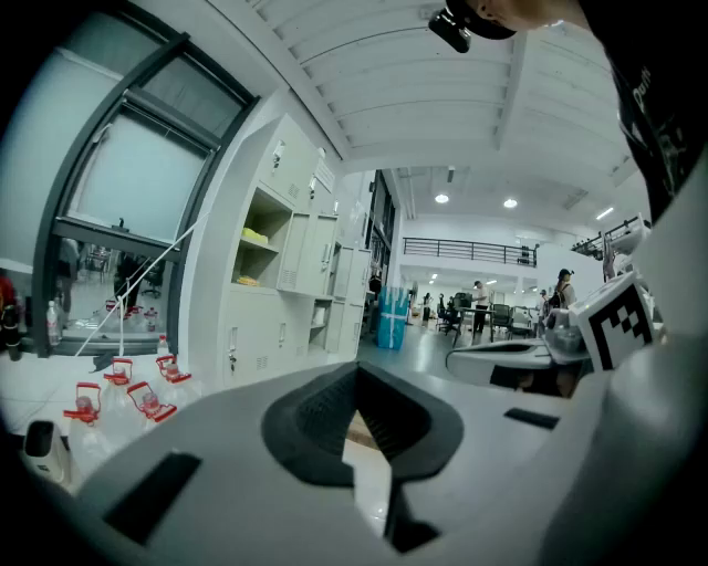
depth to the surface at (326, 222):
83cm
depth at the lockers at (298, 276):
80cm
nearer the camera, the surface at (318, 287) or the surface at (313, 132):
the surface at (318, 287)
